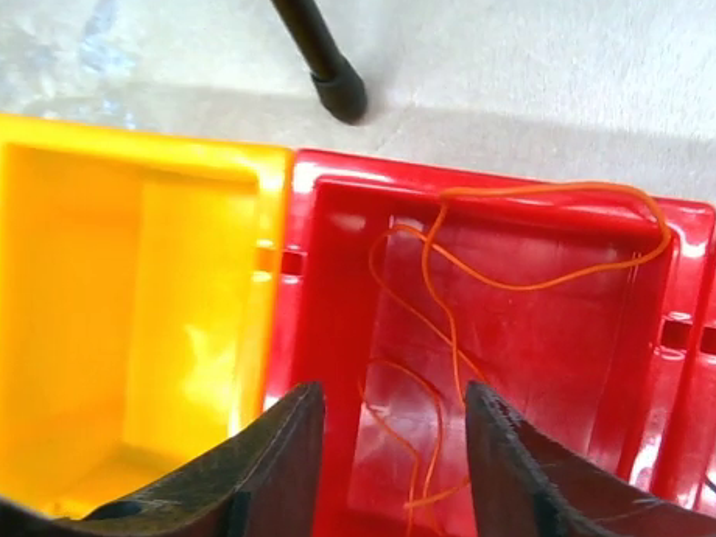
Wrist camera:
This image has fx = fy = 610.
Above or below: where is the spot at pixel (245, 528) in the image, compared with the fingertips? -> Below
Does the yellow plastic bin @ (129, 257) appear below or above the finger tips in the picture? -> Above
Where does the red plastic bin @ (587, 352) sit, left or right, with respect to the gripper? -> right
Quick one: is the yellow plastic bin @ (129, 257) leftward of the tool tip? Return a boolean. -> True
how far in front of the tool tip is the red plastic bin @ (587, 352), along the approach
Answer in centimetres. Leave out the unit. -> 6.2
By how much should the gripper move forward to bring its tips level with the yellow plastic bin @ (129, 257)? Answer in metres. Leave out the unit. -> 0.123
